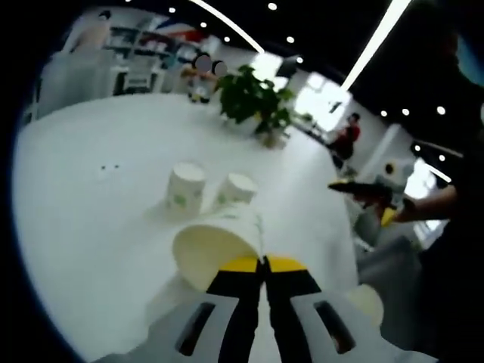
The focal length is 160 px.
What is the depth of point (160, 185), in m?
0.27
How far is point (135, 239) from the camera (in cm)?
17.4
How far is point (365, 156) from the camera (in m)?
4.59
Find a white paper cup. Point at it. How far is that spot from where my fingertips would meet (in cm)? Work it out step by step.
Where the fingertips would meet: at (255, 248), depth ≈ 12.4 cm
White paper cup: at (237, 188), depth ≈ 24.1 cm
Ahead = object depth - fingertip depth = 24.1 - 12.4 = 11.7 cm
Right of the fingertips ≈ -2.9 cm
Down from the fingertips ≈ -4.7 cm
Straight-line distance = sqrt(ahead^2 + right^2 + down^2) = sqrt(11.7^2 + (-2.9)^2 + (-4.7)^2) = 12.9 cm
